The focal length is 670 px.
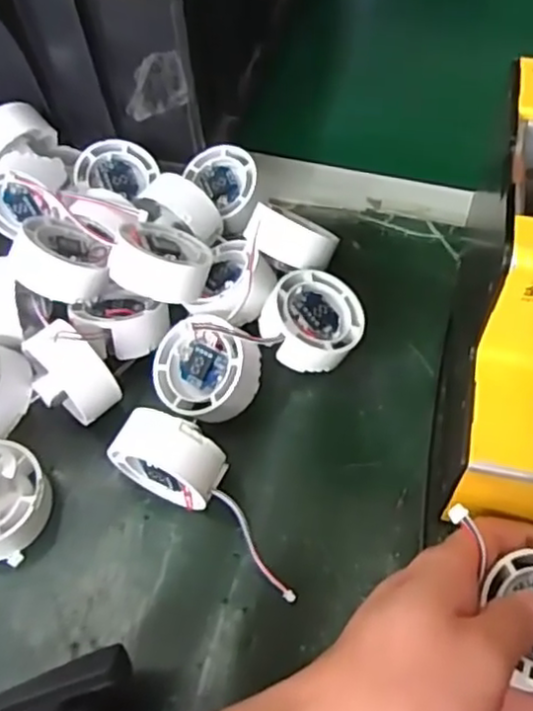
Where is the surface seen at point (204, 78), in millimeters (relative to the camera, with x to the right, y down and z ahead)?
(-39, -176, 421)

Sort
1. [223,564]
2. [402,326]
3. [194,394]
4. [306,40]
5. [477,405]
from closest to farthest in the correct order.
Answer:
[477,405]
[223,564]
[194,394]
[402,326]
[306,40]

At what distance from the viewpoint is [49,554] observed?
351 mm

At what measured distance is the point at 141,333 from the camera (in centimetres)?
37.6

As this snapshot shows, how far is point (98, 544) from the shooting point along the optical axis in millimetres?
348

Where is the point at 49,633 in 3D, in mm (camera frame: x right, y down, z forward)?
(-100, 129, 328)

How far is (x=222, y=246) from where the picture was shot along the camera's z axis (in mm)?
412

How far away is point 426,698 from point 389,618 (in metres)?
0.03

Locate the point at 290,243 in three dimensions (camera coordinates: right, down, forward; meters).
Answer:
(0.014, -0.066, 0.389)

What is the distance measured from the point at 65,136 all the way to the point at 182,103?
0.09 meters

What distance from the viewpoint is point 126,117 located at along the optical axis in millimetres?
441

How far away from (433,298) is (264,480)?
0.15 metres

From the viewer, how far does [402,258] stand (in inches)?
16.83

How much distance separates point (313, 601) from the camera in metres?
0.32

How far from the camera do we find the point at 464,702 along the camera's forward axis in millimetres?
225

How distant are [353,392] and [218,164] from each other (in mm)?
177

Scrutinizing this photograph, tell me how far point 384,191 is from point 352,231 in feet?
0.16

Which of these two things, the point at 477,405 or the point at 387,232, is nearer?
the point at 477,405

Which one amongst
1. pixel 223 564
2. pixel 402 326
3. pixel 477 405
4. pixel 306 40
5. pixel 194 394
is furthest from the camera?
pixel 306 40

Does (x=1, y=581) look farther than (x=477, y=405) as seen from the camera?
Yes

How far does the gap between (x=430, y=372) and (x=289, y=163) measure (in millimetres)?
188

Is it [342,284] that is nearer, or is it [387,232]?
[342,284]

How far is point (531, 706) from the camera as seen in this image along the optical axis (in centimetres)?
28.0
